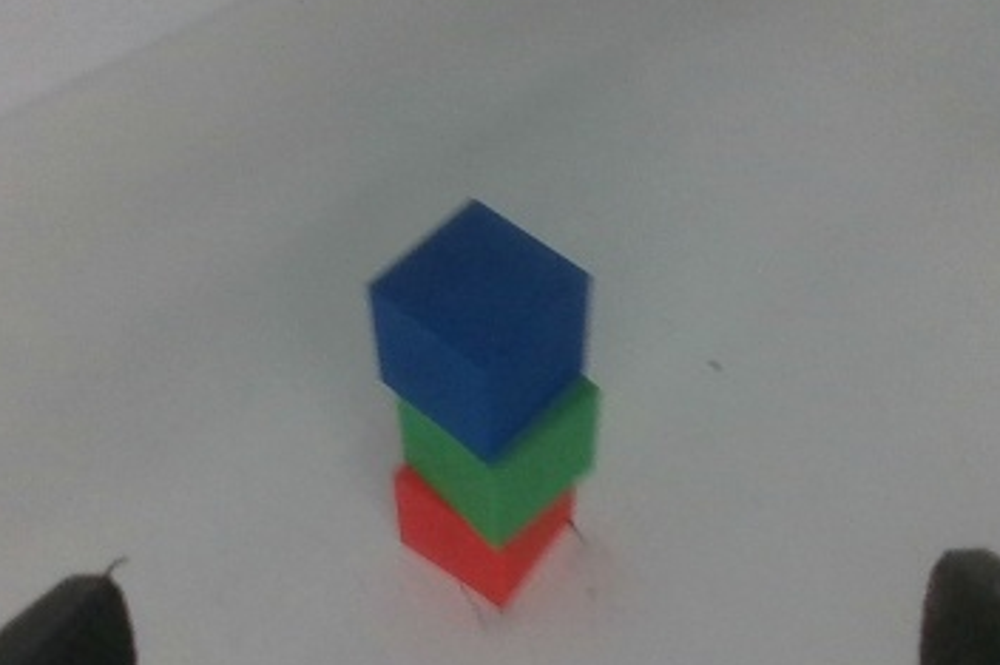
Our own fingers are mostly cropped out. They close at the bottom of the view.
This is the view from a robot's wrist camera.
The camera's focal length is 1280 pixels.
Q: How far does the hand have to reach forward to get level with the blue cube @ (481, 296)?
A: 272 mm.
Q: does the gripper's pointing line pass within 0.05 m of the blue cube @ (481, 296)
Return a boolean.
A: False
